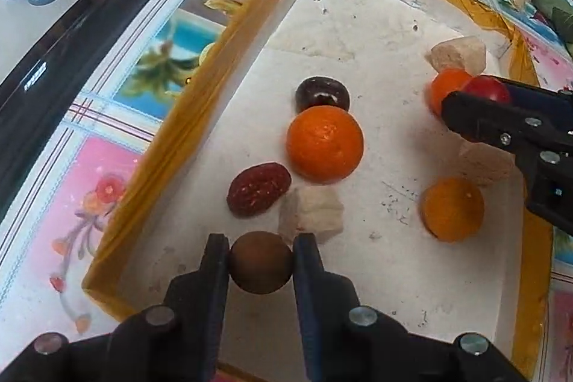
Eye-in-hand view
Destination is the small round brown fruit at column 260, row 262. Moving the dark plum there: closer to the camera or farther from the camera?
Closer
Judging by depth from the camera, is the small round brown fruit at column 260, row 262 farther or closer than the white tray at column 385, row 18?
Closer
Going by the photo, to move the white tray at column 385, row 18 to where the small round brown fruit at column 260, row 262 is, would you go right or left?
Left
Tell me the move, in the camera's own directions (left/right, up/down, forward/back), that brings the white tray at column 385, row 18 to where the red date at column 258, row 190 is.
0.096 metres left, 0.117 metres down and 0.104 metres back
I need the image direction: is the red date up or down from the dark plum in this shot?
Down
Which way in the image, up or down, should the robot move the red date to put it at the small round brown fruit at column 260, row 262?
Down
